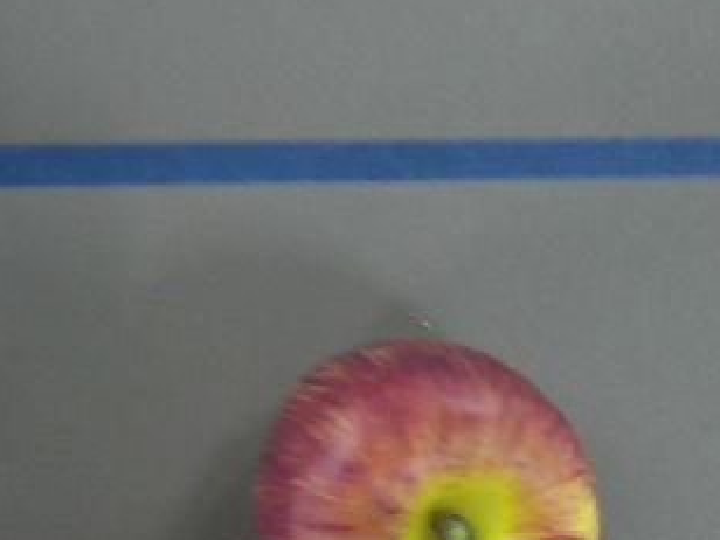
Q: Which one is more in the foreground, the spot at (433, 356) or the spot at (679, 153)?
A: the spot at (433, 356)
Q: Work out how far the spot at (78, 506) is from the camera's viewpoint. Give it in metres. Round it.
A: 0.25 m
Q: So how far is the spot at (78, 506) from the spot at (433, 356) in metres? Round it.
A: 0.10 m
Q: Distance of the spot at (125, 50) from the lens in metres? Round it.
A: 0.25 m
